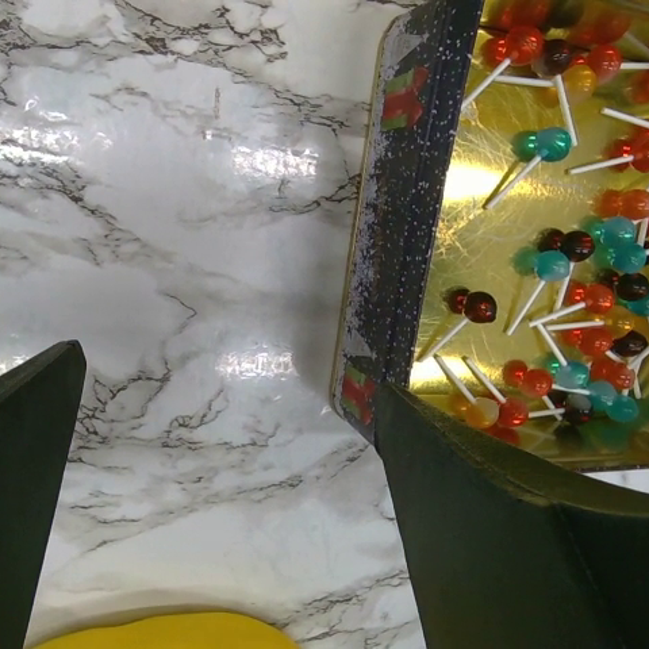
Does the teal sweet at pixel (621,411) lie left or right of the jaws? right
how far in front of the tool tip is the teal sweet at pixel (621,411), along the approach approx. 55mm
